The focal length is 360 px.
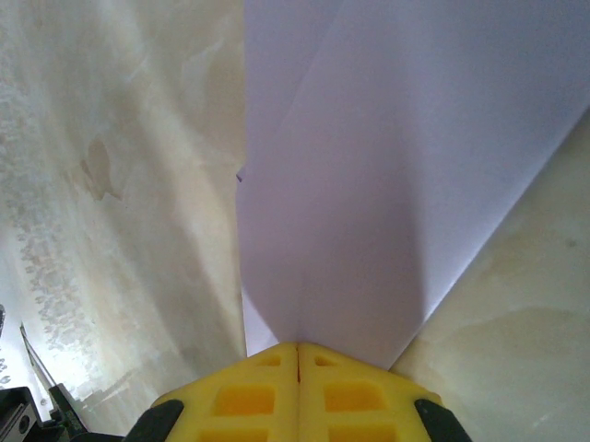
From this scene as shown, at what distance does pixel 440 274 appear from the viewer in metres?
0.062

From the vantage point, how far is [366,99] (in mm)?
63

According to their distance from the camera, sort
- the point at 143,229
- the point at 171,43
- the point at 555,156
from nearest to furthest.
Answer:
1. the point at 555,156
2. the point at 171,43
3. the point at 143,229

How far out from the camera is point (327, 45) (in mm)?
65

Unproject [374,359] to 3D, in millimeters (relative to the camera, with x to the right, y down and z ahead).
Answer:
(17, 29, 77)

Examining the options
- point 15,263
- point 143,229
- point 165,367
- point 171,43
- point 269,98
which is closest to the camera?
point 269,98

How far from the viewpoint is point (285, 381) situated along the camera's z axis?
2.76 inches

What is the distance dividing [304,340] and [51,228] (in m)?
0.253

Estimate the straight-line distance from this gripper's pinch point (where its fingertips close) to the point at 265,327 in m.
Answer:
0.014

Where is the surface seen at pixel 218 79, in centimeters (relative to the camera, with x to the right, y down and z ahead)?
(-1.9, -3.6, 9.0)

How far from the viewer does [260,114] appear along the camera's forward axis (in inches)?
3.23

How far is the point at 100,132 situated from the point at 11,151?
0.700 ft

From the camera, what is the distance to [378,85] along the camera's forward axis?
6.1 centimetres

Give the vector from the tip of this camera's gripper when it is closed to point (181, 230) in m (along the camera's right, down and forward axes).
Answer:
(-0.040, -0.033, 0.030)

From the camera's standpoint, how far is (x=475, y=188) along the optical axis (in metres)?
0.054

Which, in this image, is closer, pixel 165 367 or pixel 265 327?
pixel 265 327

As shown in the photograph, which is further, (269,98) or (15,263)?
(15,263)

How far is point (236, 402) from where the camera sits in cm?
7.2

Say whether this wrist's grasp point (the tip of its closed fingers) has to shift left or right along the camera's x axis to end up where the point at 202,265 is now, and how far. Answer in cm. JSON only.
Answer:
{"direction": "left", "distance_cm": 3.1}

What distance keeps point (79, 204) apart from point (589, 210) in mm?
220

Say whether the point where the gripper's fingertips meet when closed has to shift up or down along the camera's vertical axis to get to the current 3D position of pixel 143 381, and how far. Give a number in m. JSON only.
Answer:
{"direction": "down", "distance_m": 0.052}

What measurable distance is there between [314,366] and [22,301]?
1.982 ft

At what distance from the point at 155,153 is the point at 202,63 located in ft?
0.136

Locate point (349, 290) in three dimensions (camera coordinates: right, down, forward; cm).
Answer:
(1.1, 1.4, 7.6)

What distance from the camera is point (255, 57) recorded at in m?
0.079

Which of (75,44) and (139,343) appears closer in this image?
(75,44)

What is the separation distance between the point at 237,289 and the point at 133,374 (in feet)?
0.477
